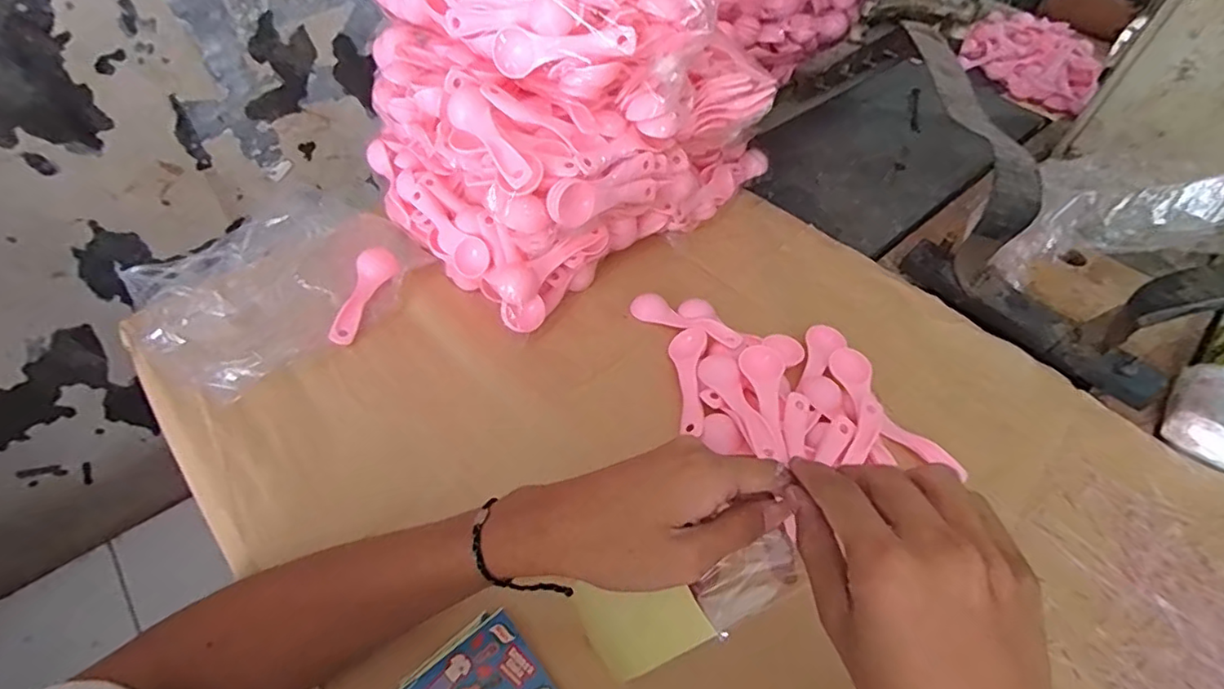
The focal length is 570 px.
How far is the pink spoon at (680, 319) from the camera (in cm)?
52.1
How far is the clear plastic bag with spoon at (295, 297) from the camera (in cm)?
52.0
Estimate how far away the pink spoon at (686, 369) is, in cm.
47.4
